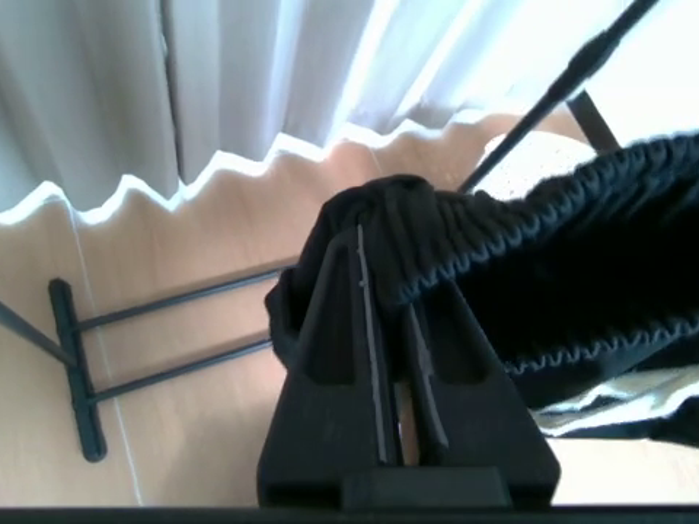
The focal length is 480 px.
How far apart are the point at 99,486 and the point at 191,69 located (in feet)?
2.730

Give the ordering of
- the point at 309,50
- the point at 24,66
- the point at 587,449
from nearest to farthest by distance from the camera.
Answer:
the point at 24,66 < the point at 309,50 < the point at 587,449

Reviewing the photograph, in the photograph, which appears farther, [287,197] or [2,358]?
[287,197]

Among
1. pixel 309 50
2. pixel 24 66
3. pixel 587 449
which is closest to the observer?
pixel 24 66

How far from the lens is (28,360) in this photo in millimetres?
981

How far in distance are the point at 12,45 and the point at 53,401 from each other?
68.1 centimetres

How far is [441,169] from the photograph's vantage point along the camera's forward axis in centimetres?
143.6

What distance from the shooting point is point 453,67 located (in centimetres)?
116.7

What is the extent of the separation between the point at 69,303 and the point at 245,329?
0.385 meters

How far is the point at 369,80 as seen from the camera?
1.070 metres

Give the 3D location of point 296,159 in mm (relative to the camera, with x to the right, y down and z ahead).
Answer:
(-147, -284, 1311)

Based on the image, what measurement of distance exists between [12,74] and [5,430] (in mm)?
680

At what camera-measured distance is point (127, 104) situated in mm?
869

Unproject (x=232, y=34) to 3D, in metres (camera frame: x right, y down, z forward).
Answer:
(-0.203, -0.395, 0.815)

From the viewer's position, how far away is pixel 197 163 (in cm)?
110.2

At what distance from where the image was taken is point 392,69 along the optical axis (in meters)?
1.060

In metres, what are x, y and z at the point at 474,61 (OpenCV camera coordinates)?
(0.302, -0.487, 1.154)

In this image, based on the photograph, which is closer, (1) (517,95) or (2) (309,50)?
(2) (309,50)

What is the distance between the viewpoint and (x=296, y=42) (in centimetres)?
88.4

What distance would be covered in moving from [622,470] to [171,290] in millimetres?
1228

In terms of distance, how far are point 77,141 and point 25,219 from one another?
30.6 centimetres

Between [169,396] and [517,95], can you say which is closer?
[169,396]

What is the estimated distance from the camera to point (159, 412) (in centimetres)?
101.0
